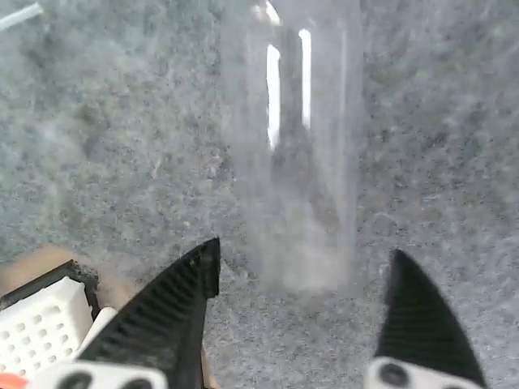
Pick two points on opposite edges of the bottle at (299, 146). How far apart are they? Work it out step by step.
True span ≈ 5.5 cm
Edges: (229, 146), (357, 146)
Span in pixels = 357 - 229 = 128 px
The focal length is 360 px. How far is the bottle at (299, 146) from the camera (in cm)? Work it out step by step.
Depth = focal length * true span / span in pixels = 360 * 5.5 / 128 = 15.5 cm
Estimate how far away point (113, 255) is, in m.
0.18
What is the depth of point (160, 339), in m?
0.09
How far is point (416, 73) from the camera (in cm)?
14.6
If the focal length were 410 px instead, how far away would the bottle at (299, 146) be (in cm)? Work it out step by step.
Depth = focal length * true span / span in pixels = 410 * 5.5 / 128 = 17.6 cm
